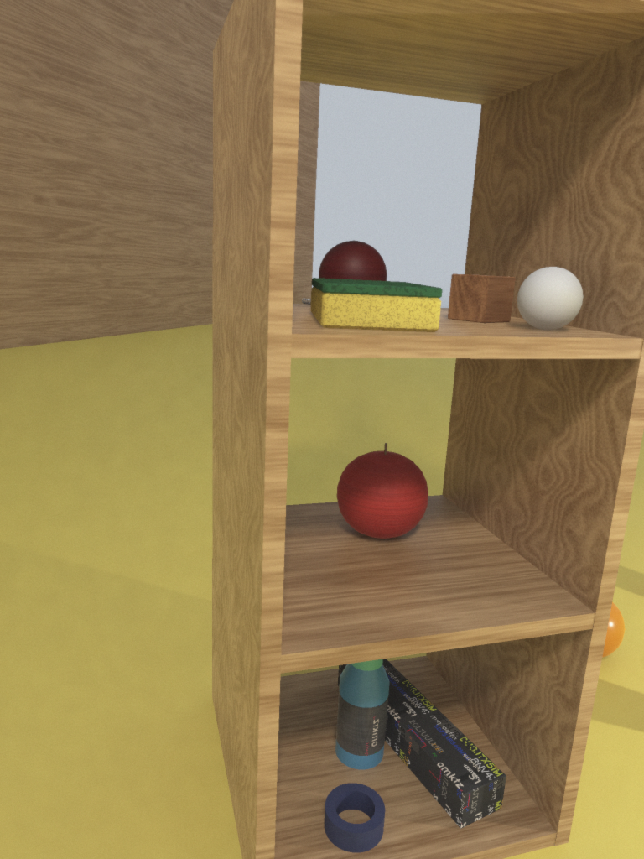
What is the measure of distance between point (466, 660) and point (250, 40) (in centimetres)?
57.7

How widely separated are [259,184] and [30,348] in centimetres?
294.8

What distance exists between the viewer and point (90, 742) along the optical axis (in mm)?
605

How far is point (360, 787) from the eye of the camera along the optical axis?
52.8cm

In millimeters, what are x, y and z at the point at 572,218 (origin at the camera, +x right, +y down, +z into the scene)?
(189, -159, 476)

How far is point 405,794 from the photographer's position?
546mm

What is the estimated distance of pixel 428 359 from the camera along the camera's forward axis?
3.222 meters

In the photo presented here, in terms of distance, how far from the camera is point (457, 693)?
0.673m

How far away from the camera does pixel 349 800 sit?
20.73 inches

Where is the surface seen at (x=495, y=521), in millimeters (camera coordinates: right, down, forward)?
(162, 86, 591)

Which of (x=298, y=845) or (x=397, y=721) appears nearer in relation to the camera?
(x=298, y=845)

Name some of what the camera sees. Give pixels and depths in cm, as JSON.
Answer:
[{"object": "ball", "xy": [550, 298], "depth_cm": 41.7}]

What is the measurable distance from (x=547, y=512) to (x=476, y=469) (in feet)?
0.374

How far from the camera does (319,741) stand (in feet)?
1.978

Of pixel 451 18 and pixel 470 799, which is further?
pixel 470 799

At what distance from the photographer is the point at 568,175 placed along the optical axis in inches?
18.86

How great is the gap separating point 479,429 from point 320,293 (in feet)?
0.906

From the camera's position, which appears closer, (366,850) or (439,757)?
(366,850)
